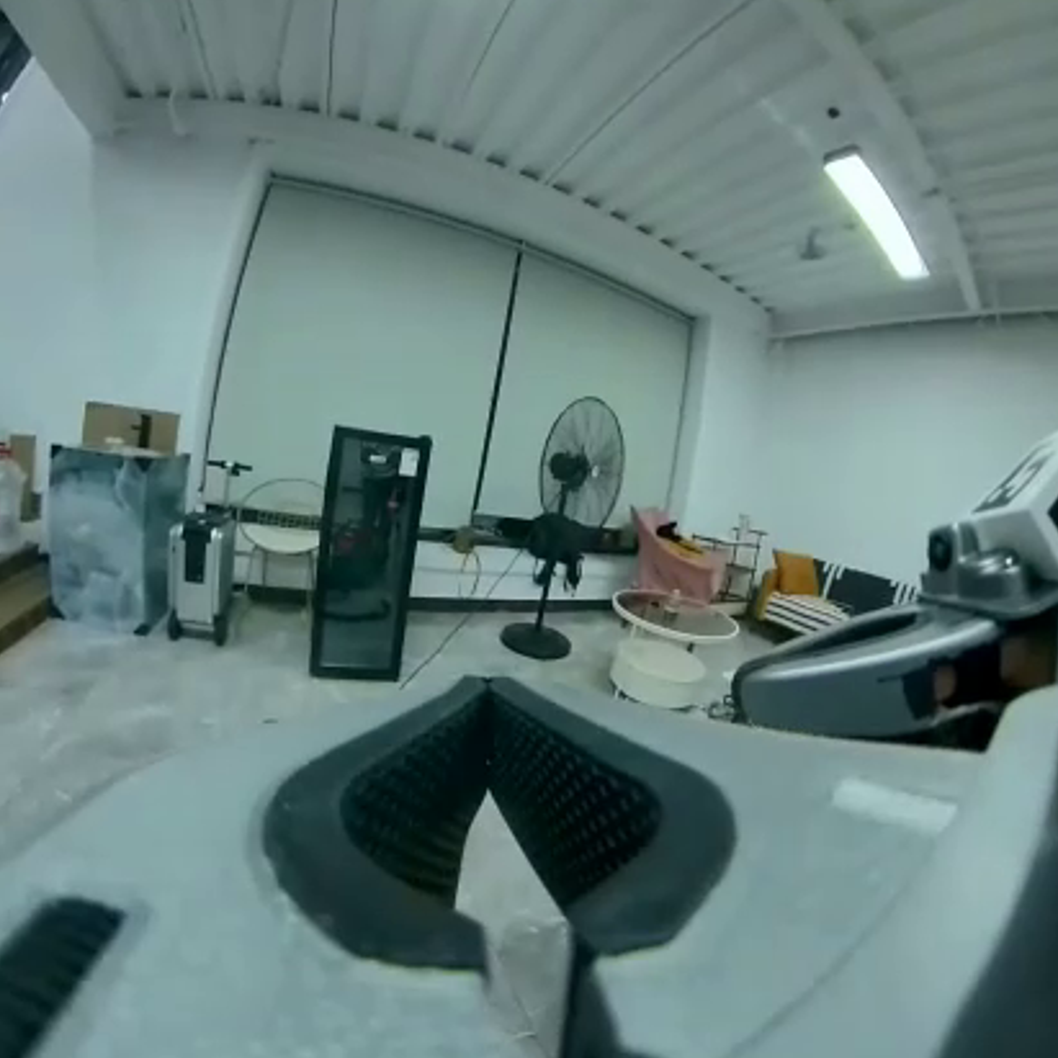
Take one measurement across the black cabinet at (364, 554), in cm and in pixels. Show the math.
Real span ≈ 38.9 cm
Opposite edges: (319, 548), (413, 562)
Span in the image = √((413 - 319)² + (562 - 548)²) = 95 px
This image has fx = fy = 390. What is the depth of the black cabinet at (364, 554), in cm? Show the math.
Depth = focal length · real span / span in the image = 390 · 38.9 / 95 = 159.7 cm
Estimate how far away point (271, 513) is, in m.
2.24
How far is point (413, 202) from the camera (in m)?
2.33
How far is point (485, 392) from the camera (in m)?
2.73
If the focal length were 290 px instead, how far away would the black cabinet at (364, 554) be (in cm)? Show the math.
Depth = focal length · real span / span in the image = 290 · 38.9 / 95 = 118.7 cm
